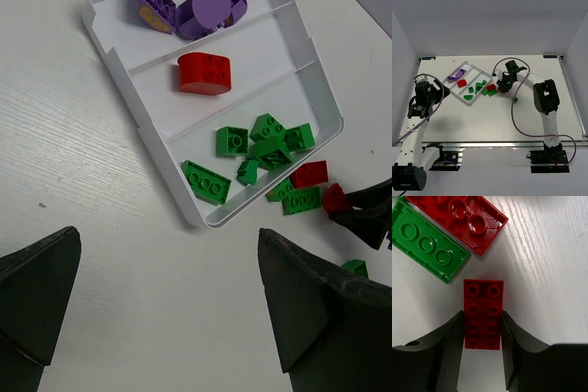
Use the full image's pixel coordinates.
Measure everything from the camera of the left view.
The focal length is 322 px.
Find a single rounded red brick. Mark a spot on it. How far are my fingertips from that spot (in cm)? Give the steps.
Where the fingertips would meet: at (167, 235), depth ≈ 14.9 cm
Single rounded red brick: at (205, 72), depth ≈ 33.8 cm
Forward = object depth − fingertip depth = 33.8 − 14.9 = 18.9 cm
Right of the fingertips ≈ 3.4 cm
Down from the fingertips ≈ -15.0 cm
Straight-line distance = √(forward² + right² + down²) = √(18.9² + 3.4² + (-15.0)²) = 24.4 cm
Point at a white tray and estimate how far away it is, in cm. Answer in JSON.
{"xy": [116, 69], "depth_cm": 31.6}
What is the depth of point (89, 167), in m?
0.325
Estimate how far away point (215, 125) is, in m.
0.391
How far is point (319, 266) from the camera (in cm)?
9.5
